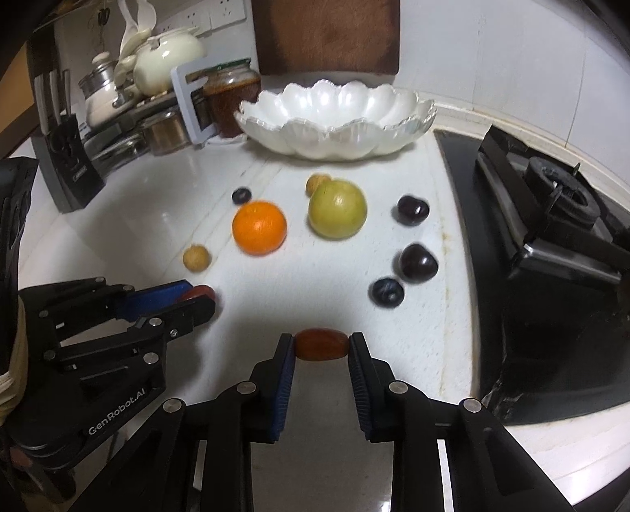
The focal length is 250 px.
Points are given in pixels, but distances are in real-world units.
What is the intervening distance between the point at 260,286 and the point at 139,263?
0.147m

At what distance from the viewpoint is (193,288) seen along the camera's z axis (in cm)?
15.6

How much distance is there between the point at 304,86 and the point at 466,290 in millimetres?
489

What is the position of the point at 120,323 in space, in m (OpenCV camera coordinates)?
(-0.175, 0.057, 0.170)

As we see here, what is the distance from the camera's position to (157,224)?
259 mm

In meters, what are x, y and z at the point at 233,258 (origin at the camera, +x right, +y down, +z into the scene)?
(-0.069, 0.002, 0.205)

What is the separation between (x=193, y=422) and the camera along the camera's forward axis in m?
0.058

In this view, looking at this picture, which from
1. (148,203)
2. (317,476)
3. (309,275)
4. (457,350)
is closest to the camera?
(317,476)

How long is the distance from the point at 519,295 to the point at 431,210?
0.117 metres

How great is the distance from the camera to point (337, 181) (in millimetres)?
192

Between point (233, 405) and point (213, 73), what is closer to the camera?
point (233, 405)

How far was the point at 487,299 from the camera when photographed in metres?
0.150

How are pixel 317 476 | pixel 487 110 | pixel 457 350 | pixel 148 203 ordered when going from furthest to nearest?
pixel 487 110 > pixel 148 203 > pixel 457 350 > pixel 317 476

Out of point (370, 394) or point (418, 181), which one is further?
point (418, 181)

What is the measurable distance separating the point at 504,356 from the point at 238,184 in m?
0.314

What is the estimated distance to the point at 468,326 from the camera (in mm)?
144

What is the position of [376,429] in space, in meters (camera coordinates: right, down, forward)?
(0.018, 0.050, 0.059)

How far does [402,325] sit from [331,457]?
0.307 ft

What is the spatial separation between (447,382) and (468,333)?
0.039 meters

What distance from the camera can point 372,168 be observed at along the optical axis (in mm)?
285

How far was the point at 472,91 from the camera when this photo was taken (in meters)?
0.333

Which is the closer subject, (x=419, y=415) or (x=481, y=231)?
(x=419, y=415)

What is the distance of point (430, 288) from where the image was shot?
168 millimetres
